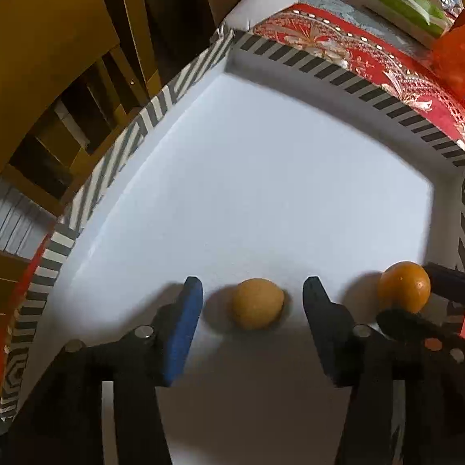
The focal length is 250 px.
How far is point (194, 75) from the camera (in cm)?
14.3
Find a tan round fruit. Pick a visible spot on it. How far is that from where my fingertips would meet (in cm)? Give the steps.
Where the fingertips would meet: pixel (252, 283), depth ~ 13.1 cm
Tan round fruit: pixel (257, 303), depth ~ 10.7 cm
Ahead = object depth - fingertip depth = 10.7 - 13.1 = -2.4 cm
Right of the fingertips ~ 0.2 cm
Down from the fingertips ~ 0.3 cm
Total distance = sqrt(ahead**2 + right**2 + down**2) = sqrt((-2.4)**2 + 0.2**2 + 0.3**2) = 2.4 cm
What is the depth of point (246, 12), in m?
0.49
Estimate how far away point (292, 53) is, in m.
0.15
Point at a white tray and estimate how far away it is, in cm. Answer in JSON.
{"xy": [255, 172], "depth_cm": 15.2}
